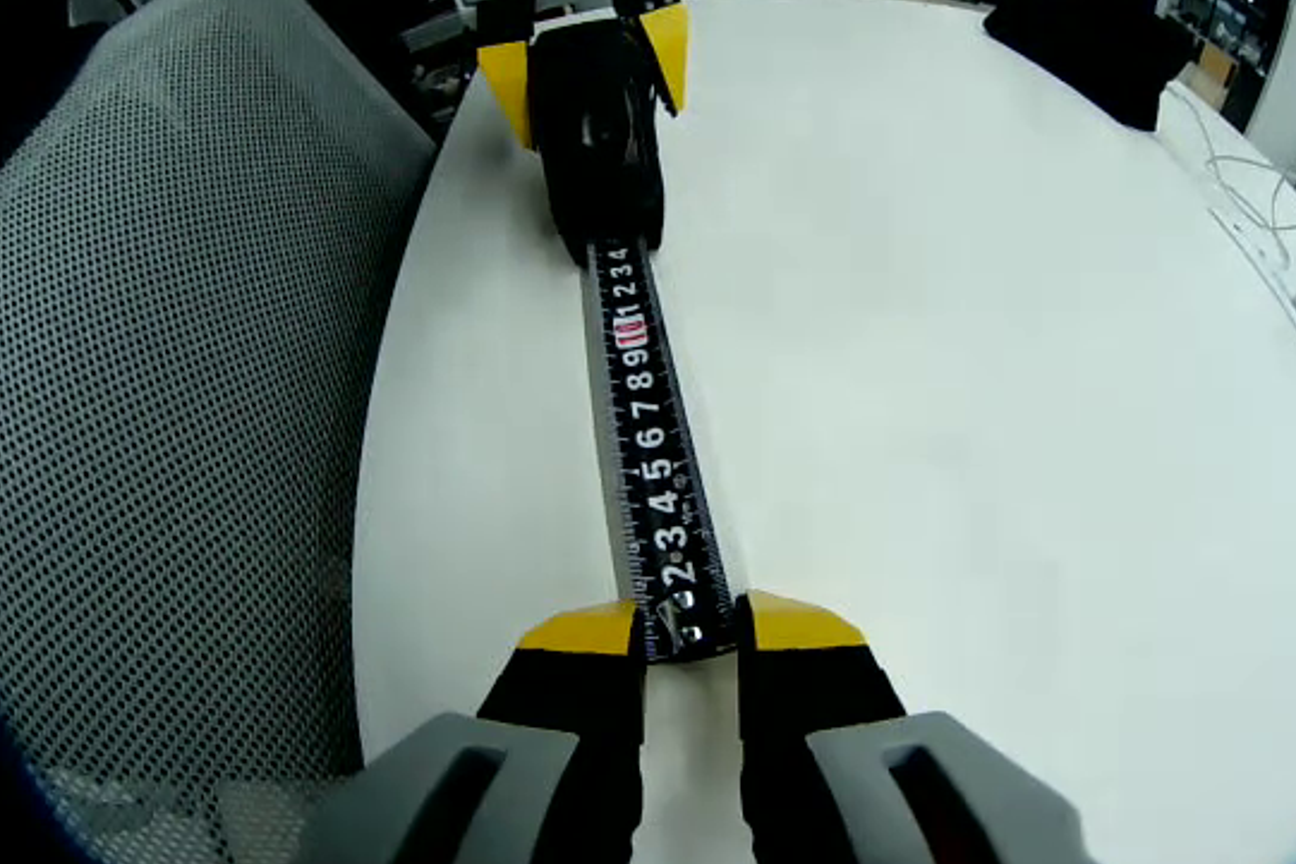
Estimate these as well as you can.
The span of the tape measure from edge to edge is 2cm.
In camera coordinates, the tape measure has a depth of 12cm.
